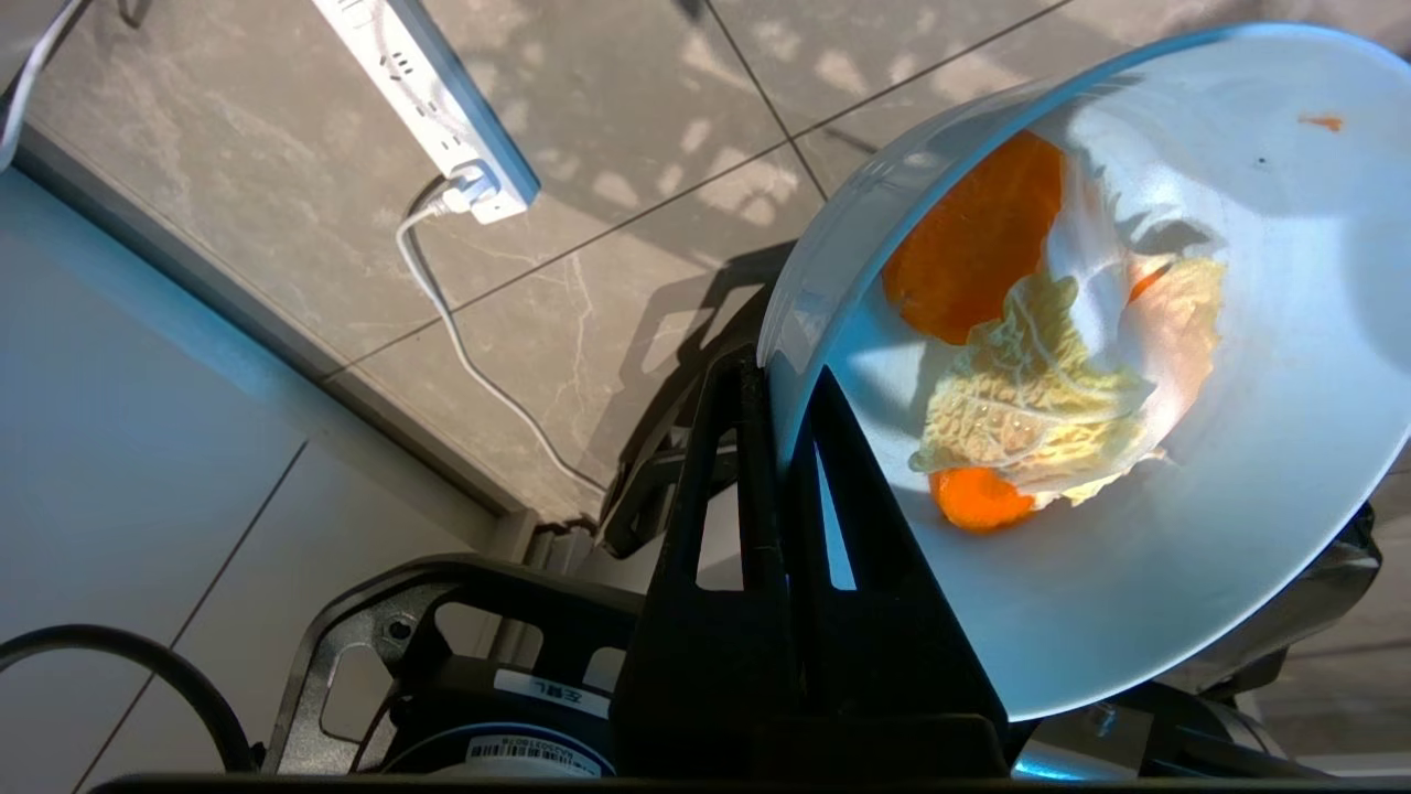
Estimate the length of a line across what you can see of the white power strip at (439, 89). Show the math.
Physical span: about 6.1 cm
Edges: (401, 118), (464, 71)
Span in the image = sqrt((464 - 401)^2 + (118 - 71)^2) = 79 px
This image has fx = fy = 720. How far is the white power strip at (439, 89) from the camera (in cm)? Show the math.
Distance = focal length * physical span / span in the image = 720 * 6.1 / 79 = 55.6 cm
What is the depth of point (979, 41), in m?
0.480
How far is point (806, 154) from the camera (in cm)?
56.0
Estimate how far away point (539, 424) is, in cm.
87.2
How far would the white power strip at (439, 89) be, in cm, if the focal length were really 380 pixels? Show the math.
Distance = focal length * physical span / span in the image = 380 * 6.1 / 79 = 29.3 cm
